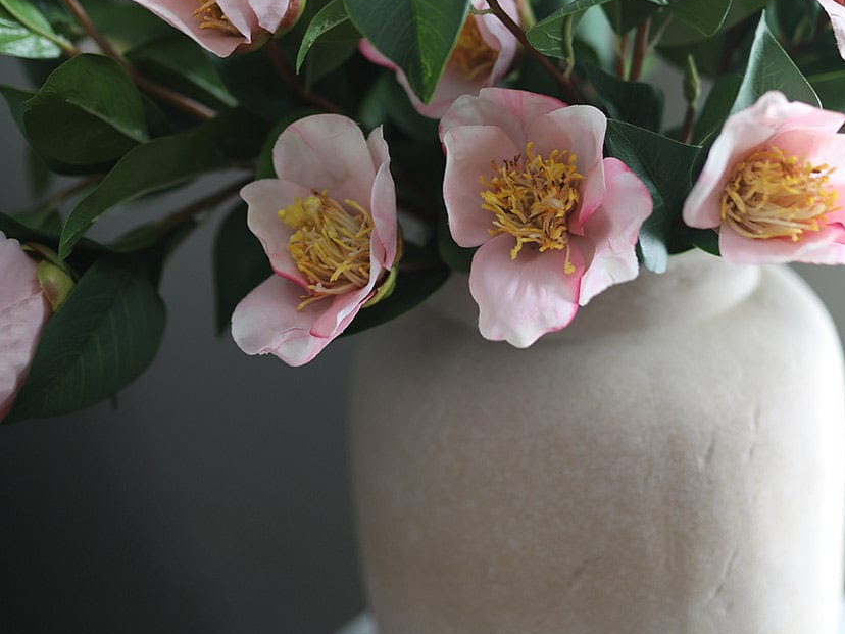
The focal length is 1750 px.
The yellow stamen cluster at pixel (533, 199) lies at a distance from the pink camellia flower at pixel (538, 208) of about 0.4cm.
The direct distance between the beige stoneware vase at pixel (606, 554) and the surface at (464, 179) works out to 15.3cm.
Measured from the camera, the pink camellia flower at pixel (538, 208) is 54.5cm away.
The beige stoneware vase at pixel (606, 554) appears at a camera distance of 61.4cm.
